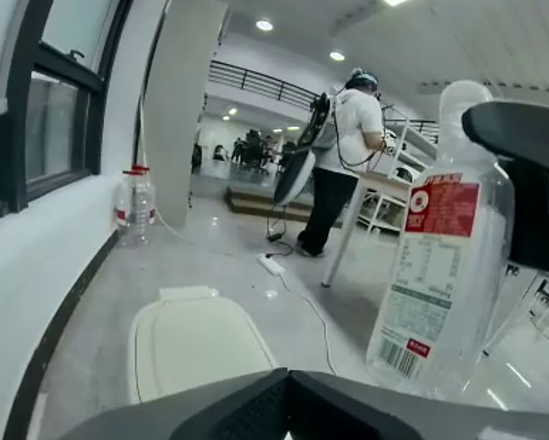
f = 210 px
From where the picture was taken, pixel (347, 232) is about 126 centimetres away.
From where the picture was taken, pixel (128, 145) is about 148 centimetres away.
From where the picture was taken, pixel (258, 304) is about 103 centimetres away.
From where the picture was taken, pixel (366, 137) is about 139 centimetres away.
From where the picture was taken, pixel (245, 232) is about 200 centimetres away.
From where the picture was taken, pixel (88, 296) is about 77 centimetres away.
